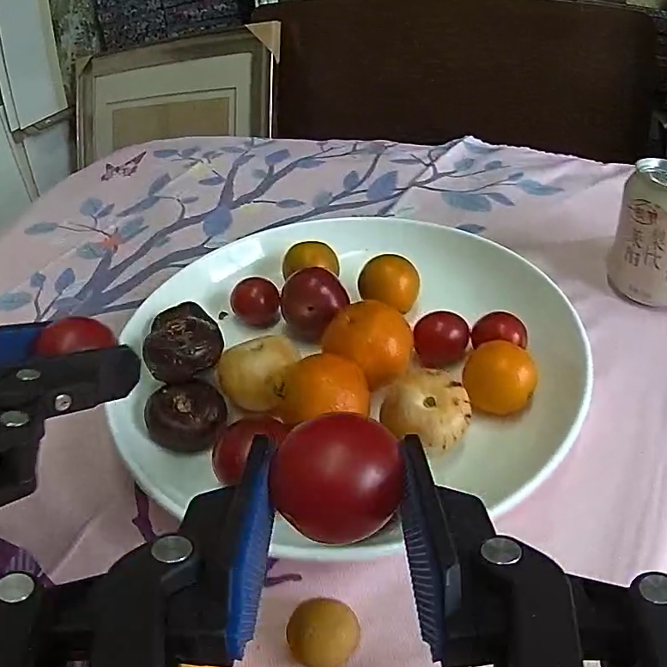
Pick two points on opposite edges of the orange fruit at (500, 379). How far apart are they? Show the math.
Real size ≈ 3.6 cm
Edge pixels: (500, 341), (500, 415)
Size in the image = 415 − 341 = 74 px
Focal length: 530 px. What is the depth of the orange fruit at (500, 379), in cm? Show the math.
Depth = focal length × real size / size in the image = 530 × 3.6 / 74 = 25.8 cm
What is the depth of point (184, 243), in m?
0.433
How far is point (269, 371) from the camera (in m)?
0.250
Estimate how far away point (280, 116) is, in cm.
118.0
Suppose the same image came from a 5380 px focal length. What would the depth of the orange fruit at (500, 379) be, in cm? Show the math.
Depth = focal length × real size / size in the image = 5380 × 3.6 / 74 = 261.7 cm
